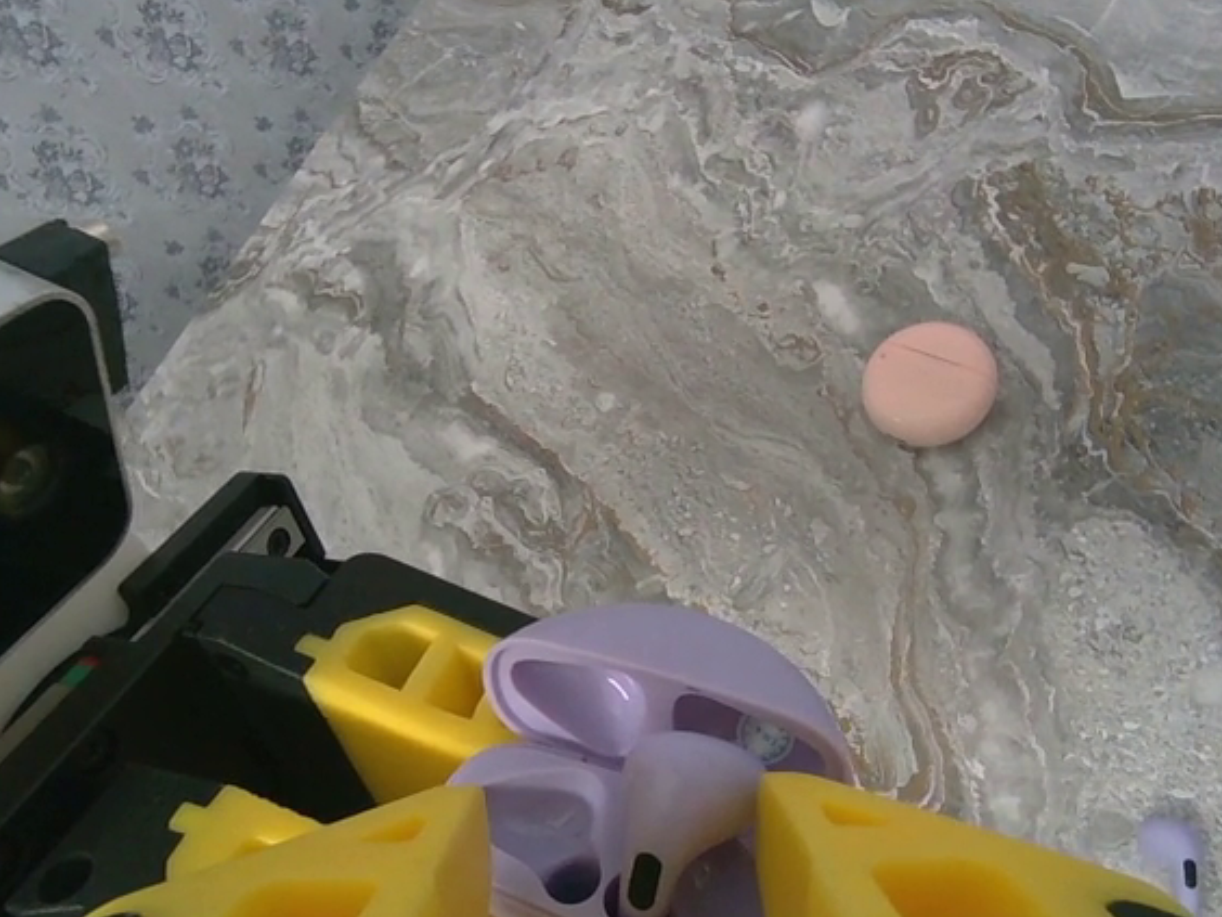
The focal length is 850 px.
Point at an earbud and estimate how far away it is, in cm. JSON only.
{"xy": [687, 783], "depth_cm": 9.5}
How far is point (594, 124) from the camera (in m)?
0.485
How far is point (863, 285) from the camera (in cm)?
36.8
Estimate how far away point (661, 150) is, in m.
0.452
